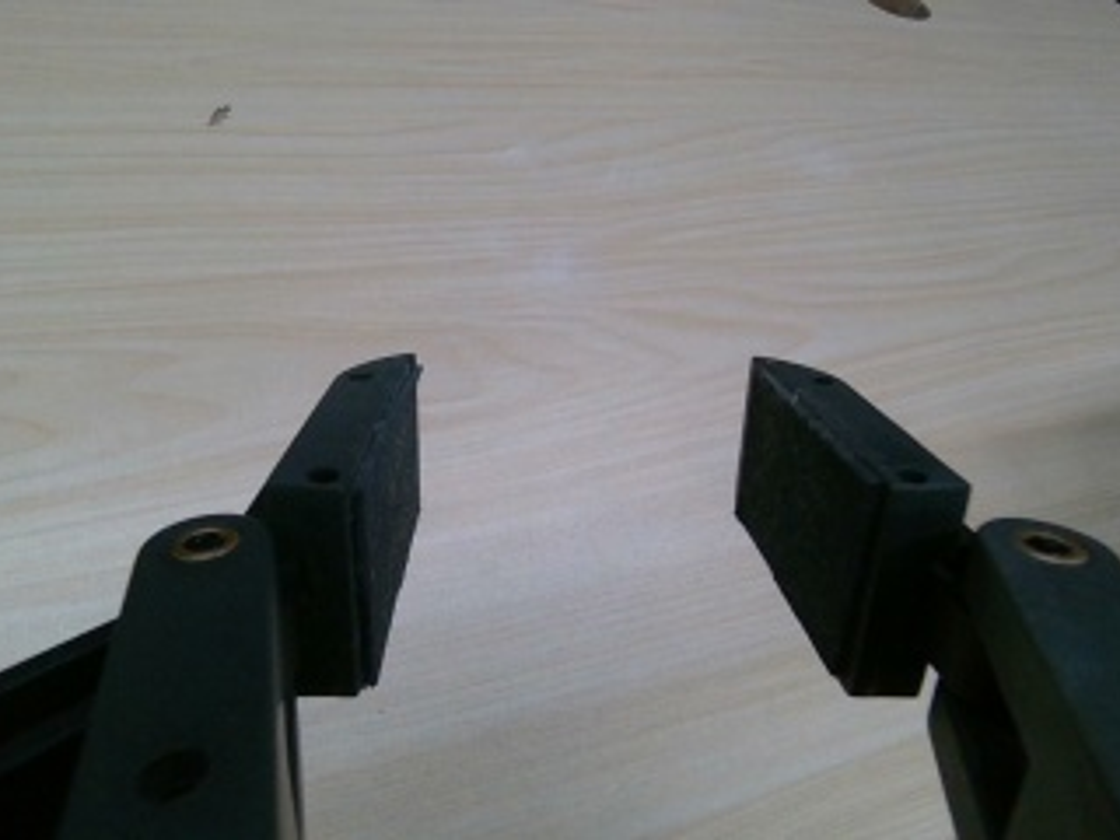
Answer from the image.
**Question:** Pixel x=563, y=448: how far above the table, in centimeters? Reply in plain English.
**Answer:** Its height is 0.0 cm.

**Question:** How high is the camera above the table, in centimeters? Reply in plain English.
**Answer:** It's 17.7 cm up.

